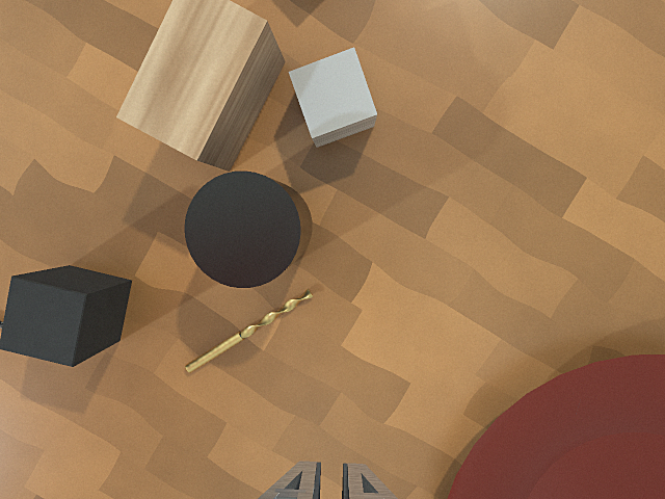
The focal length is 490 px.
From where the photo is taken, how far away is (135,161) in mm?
212

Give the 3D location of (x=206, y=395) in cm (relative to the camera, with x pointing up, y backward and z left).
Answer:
(-6.5, -21.9, 5.6)

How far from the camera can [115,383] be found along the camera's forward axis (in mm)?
220

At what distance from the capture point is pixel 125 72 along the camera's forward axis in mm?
210

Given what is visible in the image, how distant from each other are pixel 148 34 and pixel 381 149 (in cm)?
11.0

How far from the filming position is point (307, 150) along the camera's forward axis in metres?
0.21

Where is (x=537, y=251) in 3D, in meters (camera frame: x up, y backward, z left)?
(-0.001, -0.209, -0.087)

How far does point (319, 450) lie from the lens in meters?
0.22

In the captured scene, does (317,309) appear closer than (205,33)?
No

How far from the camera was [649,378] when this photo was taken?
0.20 m

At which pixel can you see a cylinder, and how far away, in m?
[246,229], 0.163 m

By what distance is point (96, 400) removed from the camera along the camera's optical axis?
0.22 m

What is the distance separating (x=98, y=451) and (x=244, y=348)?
0.271ft

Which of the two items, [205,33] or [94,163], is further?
[94,163]

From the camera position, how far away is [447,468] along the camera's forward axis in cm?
21.7

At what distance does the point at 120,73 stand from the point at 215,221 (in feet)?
0.31

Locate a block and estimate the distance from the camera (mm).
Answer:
[63,314], 179 mm

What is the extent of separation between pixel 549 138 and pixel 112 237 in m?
0.19
